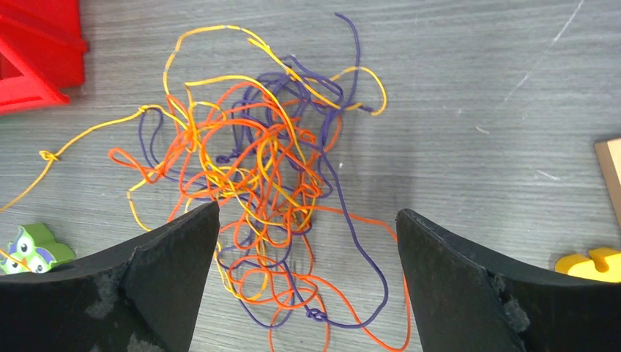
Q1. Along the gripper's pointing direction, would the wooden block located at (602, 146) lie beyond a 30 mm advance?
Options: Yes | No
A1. Yes

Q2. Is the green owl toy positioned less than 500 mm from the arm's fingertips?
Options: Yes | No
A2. Yes

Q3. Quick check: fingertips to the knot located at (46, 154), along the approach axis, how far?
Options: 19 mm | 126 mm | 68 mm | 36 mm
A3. 126 mm

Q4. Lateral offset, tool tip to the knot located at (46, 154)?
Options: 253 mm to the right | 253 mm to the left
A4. 253 mm to the left

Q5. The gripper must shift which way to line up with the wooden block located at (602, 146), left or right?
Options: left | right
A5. right

